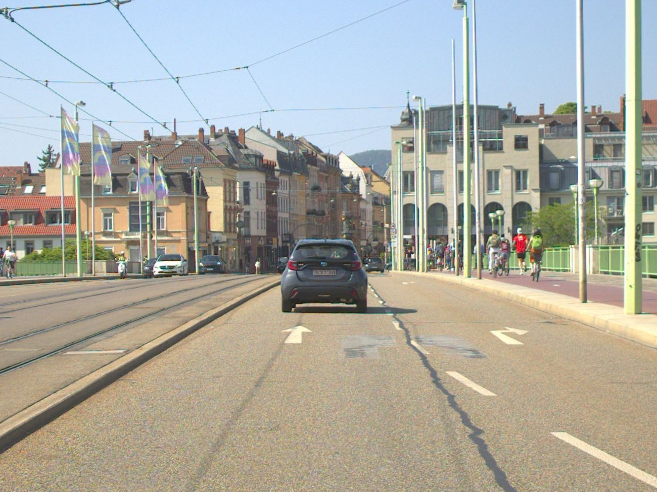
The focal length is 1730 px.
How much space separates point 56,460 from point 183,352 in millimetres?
10513

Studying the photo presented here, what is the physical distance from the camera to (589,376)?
1889cm

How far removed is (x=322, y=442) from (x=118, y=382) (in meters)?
4.87

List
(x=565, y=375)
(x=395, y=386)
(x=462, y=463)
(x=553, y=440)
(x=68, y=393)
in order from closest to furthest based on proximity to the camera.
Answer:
(x=462, y=463), (x=553, y=440), (x=68, y=393), (x=395, y=386), (x=565, y=375)

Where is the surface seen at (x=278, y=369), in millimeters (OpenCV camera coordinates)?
(-569, 1385, 19548)

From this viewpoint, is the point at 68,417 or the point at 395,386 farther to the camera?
the point at 395,386

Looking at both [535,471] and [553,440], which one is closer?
[535,471]

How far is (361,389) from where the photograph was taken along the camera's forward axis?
17.0 meters

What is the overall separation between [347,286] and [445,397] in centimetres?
1736

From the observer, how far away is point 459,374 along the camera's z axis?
19054 mm

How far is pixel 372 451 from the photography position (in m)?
12.2

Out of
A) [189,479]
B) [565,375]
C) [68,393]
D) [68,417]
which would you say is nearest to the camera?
[189,479]

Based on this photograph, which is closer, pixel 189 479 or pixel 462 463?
pixel 189 479

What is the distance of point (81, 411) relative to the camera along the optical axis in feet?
48.5

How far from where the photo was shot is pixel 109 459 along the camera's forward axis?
38.5ft

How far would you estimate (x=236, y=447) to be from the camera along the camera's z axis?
1229 cm

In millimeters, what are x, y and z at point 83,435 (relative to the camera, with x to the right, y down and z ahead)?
(-1856, 1424, 13072)

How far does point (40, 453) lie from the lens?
11930 millimetres

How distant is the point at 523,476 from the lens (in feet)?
36.3

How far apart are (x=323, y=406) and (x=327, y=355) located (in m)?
6.61

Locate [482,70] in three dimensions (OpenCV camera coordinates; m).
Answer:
(5.96, -6.75, 67.09)

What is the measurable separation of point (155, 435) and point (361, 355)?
8.91m

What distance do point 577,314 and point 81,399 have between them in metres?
19.2
